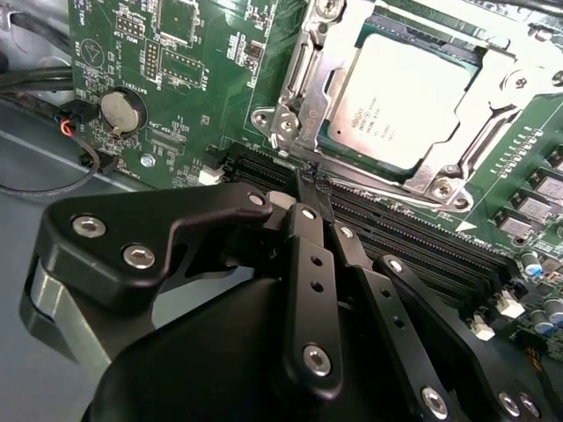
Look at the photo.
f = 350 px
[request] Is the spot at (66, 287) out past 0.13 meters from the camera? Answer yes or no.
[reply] no
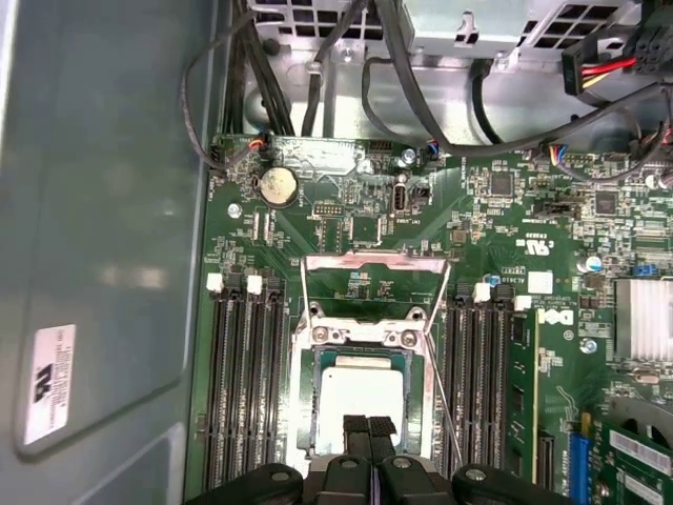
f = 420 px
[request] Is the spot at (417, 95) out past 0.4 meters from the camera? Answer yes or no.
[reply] no
